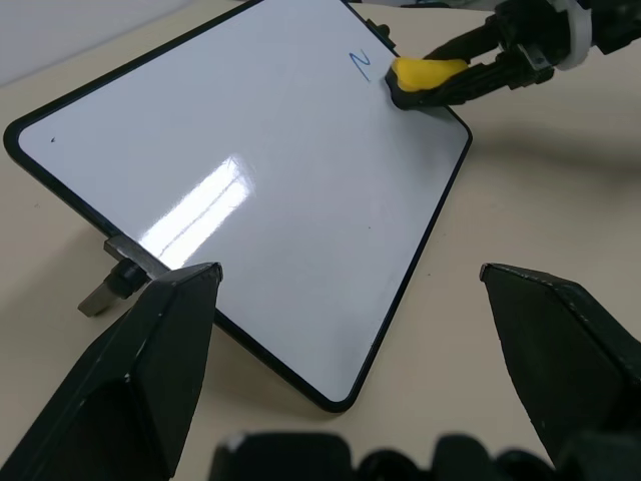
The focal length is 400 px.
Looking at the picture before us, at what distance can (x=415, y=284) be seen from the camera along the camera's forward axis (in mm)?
251

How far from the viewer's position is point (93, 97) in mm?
190

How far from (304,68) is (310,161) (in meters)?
0.078

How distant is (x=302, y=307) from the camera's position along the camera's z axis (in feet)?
0.676

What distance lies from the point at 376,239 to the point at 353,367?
0.267ft

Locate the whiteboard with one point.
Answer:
(249, 189)

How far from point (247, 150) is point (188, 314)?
0.531 feet

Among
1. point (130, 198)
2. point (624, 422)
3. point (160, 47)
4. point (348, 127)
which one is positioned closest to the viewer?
point (624, 422)

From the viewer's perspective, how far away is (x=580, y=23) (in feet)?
0.858

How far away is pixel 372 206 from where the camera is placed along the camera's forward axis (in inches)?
10.15

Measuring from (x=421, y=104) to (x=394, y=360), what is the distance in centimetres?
20.6

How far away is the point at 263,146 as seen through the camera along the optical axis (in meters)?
0.232

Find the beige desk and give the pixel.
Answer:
(561,179)

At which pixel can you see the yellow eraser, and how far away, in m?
[427, 75], 0.305 m

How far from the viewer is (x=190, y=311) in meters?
0.080

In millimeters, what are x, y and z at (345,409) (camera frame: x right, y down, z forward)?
(12, 82, 196)

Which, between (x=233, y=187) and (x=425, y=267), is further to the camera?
(x=425, y=267)

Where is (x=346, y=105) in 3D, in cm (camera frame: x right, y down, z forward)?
(1.8, -10.0, 28.2)

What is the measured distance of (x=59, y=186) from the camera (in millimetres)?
167

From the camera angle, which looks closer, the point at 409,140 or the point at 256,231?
the point at 256,231
